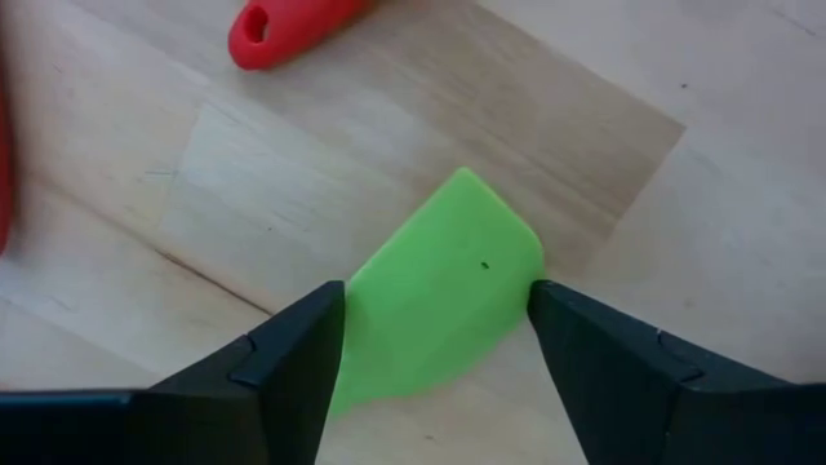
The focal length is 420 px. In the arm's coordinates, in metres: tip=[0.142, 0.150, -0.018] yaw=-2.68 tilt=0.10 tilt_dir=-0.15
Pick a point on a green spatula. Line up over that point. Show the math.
Green spatula: at (436, 291)
Going straight down, the gripper lands at: (451, 300)
Gap right in the image: about -0.003 m
Gap up in the image: about 0.005 m
Image right, in the arm's axes = (cos(yaw), sin(yaw)) = (cos(-2.68), sin(-2.68)) = (-0.895, -0.445)
Image up, in the arm's axes = (-sin(yaw), cos(yaw)) = (0.445, -0.895)
Move = gap right * image right + gap up * image up = -0.003 * (-0.895, -0.445) + 0.005 * (0.445, -0.895) = (0.005, -0.003) m
New position = tip + move = (0.142, 0.150) + (0.005, -0.003) = (0.147, 0.147) m
Distance to move = sqrt(0.005^2 + (-0.003)^2) = 0.006 m
Already lined up (within 0.02 m)? 0.006 < 0.02, so yes
